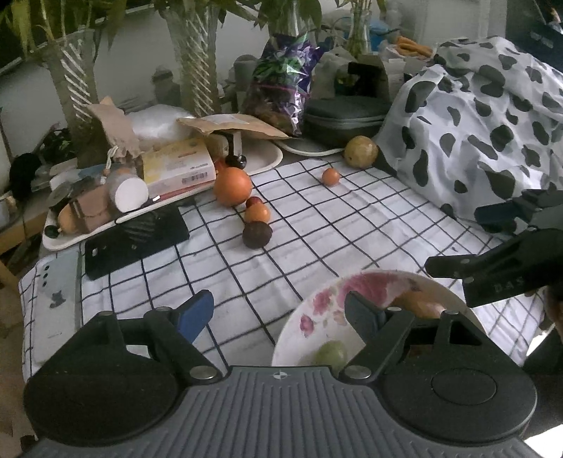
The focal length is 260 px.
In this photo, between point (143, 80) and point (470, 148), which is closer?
point (470, 148)

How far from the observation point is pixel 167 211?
1.096 feet

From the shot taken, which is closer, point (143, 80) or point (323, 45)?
point (143, 80)

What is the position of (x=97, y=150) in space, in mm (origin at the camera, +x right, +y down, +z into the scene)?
(-341, -156, 386)

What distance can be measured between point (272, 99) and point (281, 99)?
0.71 inches

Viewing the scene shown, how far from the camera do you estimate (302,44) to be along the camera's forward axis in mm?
388

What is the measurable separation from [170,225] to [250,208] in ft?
0.350

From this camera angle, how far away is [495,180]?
29.9cm

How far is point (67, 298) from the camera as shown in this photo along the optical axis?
8.93 inches

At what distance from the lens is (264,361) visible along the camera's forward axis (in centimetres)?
20.4

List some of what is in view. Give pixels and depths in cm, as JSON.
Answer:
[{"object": "dark round fruit", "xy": [257, 234], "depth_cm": 29.2}, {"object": "grey case", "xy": [345, 116], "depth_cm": 41.5}, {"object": "yellow-brown fruit", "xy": [361, 152], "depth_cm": 40.1}, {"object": "brown fruit", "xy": [421, 307], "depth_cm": 19.2}, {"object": "floral white plate", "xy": [317, 310], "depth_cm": 21.9}, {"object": "small green fruit", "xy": [331, 352], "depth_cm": 18.2}]

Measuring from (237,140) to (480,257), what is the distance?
398 millimetres

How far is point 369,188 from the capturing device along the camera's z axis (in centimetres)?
38.6

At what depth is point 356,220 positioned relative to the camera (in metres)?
0.333

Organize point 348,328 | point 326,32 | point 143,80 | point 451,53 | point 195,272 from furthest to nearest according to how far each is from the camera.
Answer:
point 326,32
point 143,80
point 451,53
point 195,272
point 348,328

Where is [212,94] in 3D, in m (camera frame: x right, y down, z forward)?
(-0.127, -0.263, 0.434)

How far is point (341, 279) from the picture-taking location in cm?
23.0

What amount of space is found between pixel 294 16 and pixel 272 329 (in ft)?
1.943
